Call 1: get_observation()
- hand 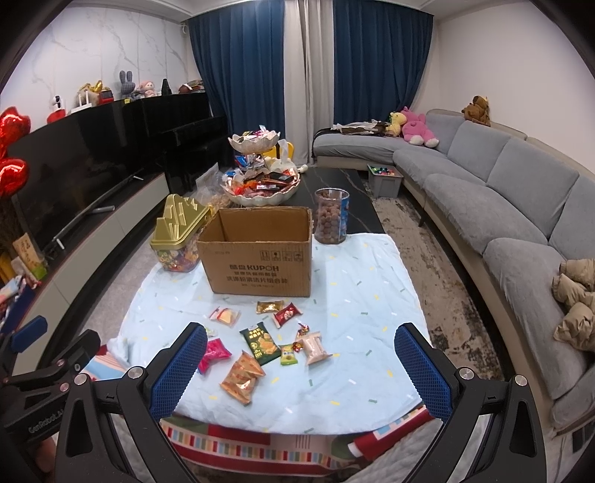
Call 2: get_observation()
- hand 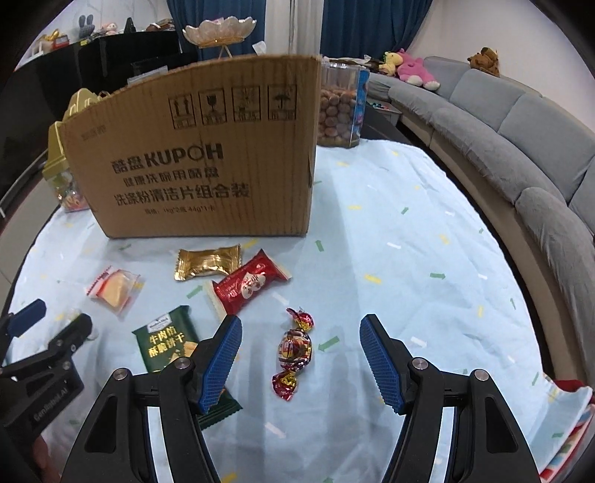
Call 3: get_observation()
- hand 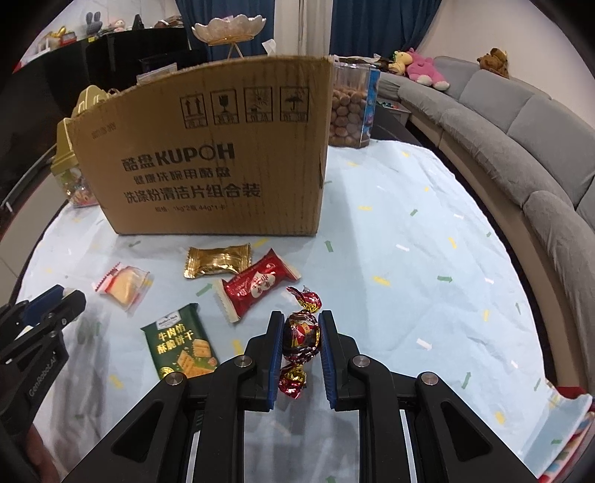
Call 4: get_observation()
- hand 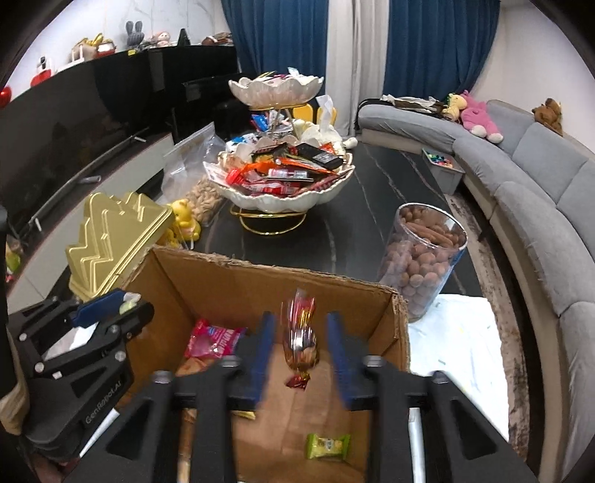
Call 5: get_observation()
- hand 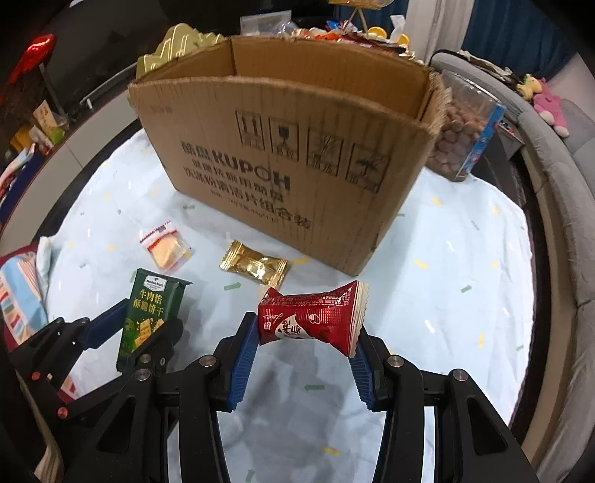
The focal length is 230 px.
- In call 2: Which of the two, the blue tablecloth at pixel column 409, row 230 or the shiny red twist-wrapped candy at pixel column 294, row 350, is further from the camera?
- Between the blue tablecloth at pixel column 409, row 230 and the shiny red twist-wrapped candy at pixel column 294, row 350, the one lying at greater depth is the blue tablecloth.
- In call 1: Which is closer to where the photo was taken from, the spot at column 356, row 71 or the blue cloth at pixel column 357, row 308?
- Comparing the spot at column 356, row 71 and the blue cloth at pixel column 357, row 308, the smaller distance from the camera belongs to the blue cloth at pixel column 357, row 308.
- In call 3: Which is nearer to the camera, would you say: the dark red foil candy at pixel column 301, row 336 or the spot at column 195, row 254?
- When the dark red foil candy at pixel column 301, row 336 and the spot at column 195, row 254 are compared by distance to the camera, the closer is the dark red foil candy at pixel column 301, row 336.
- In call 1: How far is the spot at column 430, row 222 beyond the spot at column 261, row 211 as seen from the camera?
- The depth offset of the spot at column 430, row 222 relative to the spot at column 261, row 211 is 92.1 cm.
